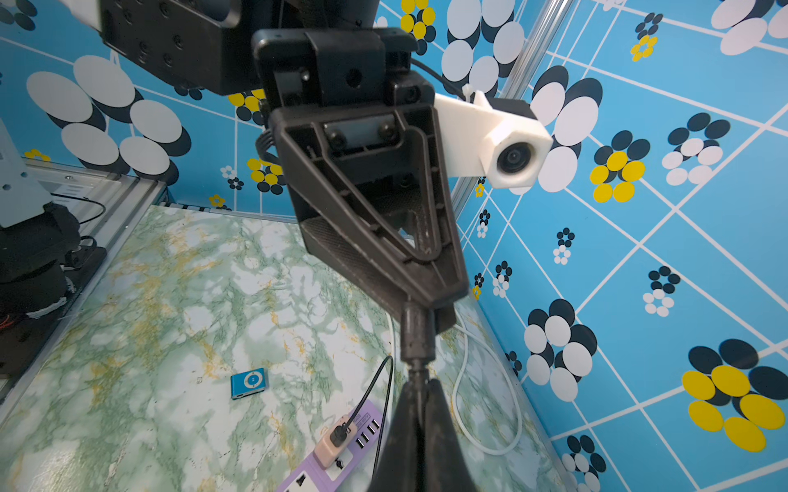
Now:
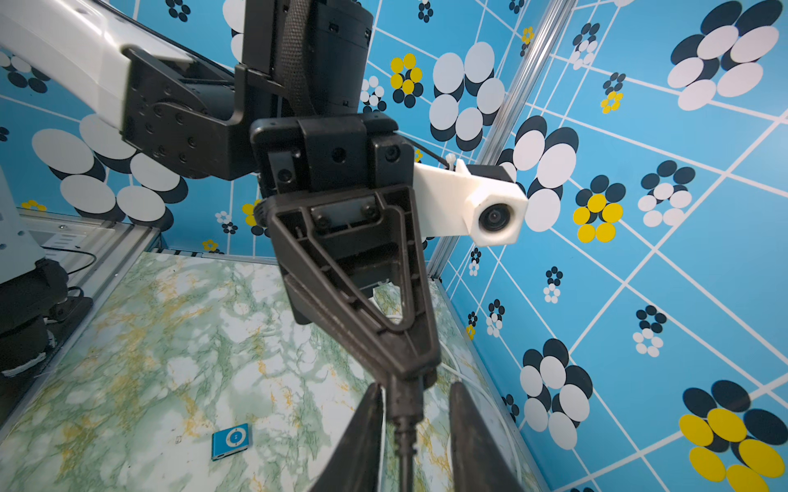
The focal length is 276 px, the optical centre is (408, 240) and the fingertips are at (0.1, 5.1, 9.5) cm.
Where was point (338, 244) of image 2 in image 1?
[355, 168]
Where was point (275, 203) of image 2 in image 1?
[282, 116]
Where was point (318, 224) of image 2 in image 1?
[333, 144]
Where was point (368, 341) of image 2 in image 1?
[393, 269]
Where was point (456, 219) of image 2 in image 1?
[473, 160]
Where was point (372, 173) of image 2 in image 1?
[390, 92]
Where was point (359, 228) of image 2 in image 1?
[377, 151]
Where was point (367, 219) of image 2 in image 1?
[385, 141]
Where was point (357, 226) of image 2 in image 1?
[375, 148]
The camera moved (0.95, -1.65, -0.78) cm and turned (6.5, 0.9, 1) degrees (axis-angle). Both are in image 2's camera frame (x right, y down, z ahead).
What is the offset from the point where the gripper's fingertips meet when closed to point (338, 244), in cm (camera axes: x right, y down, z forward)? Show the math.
Same point in image 1: (355, 168)
Lens distortion: small, but non-square pixels can throw off triangulation
Depth ≈ 12.2 cm
Right of the camera = (x - centre x) · depth / focal length = (338 - 408) · 12.2 / 276 = -3.1 cm
Down from the camera = (y - centre y) · depth / focal length = (244 - 240) · 12.2 / 276 = 0.2 cm
From the fingertips = (right, down, depth) - fingertips = (-3.1, 0.2, 12.2) - (0.1, 5.1, 9.5) = (-3.2, -4.9, 2.7) cm
Is that point where the fingertips would close? no
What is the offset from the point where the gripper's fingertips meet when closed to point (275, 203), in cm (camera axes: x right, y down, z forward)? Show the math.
Same point in image 1: (282, 116)
Lens distortion: small, but non-square pixels can throw off triangulation
Depth ≈ 11.6 cm
Right of the camera = (x - centre x) · depth / focal length = (275 - 408) · 11.6 / 276 = -5.6 cm
Down from the camera = (y - centre y) · depth / focal length = (203 - 240) · 11.6 / 276 = -1.6 cm
From the fingertips = (right, down, depth) - fingertips = (-5.6, -1.6, 11.6) - (0.1, 5.1, 9.5) = (-5.7, -6.7, 2.1) cm
Is that point where the fingertips would close? no
